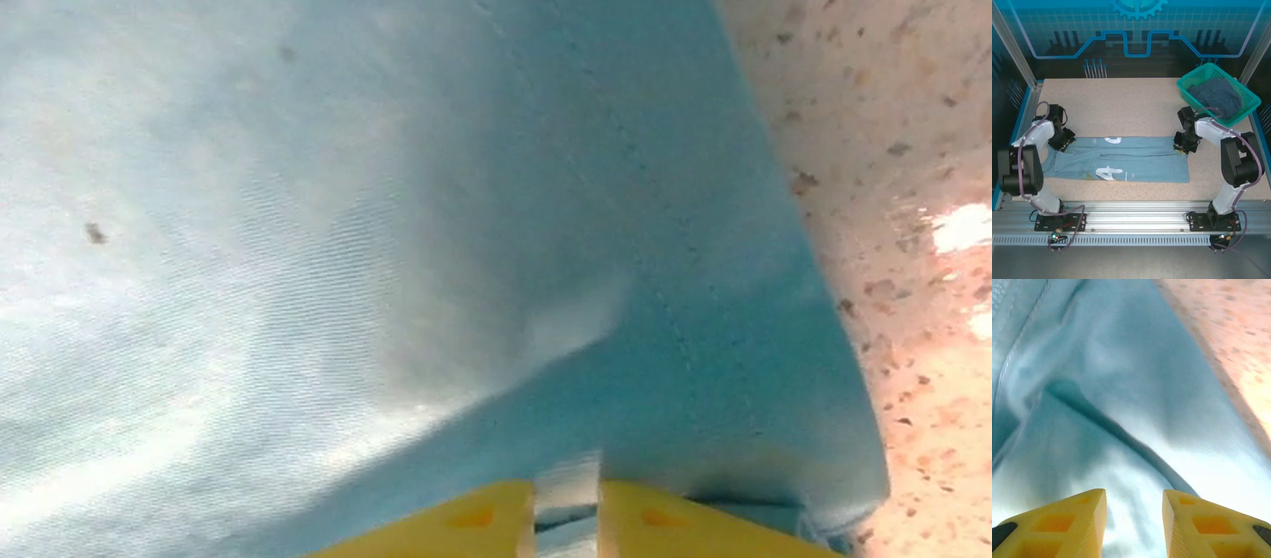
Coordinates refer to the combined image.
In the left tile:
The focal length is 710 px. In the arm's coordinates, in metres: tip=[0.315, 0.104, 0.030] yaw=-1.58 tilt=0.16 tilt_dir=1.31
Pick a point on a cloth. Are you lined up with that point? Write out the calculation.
Cloth: pixel (335, 171)
Spot straight below the gripper: (576, 460)
Gap right in the picture ≈ -0.032 m
Gap up in the picture ≈ 0.042 m
Picture right, in the arm's axes = (cos(yaw), sin(yaw)) = (cos(-1.58), sin(-1.58)) = (-0.009, -1.000)
Picture up, in the arm's axes = (-sin(yaw), cos(yaw)) = (1.000, -0.009)
Move = gap right × picture right + gap up × picture up = -0.032 × (-0.009, -1.000) + 0.042 × (1.000, -0.009) = (0.042, 0.032) m
New position = tip + move = (0.315, 0.104) + (0.042, 0.032) = (0.357, 0.136) m
Length of the move = √(0.042² + 0.032²) = 0.053 m
Lined up (within 0.02 m)? 0.053 ≥ 0.02, so no
